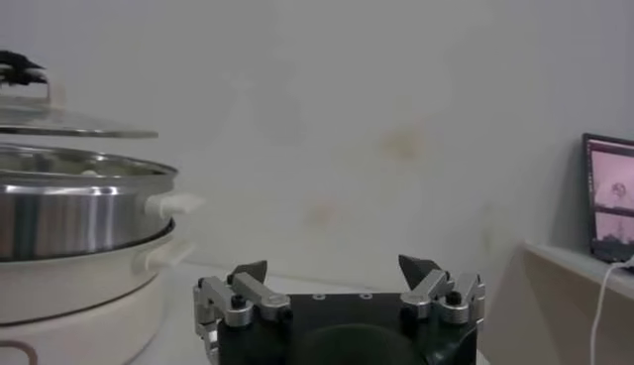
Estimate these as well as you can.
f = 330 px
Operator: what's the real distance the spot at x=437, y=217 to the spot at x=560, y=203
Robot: 27.5 cm.
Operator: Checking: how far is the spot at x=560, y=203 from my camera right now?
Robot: 70.9 cm.
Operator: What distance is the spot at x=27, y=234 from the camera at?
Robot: 26.8 cm.
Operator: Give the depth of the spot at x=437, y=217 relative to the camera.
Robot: 70.4 cm.
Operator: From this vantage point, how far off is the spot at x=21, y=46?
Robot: 67.4 cm.
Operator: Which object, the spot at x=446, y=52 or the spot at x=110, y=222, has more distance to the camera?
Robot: The spot at x=446, y=52.
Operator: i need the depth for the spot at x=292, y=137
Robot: 68.7 cm.
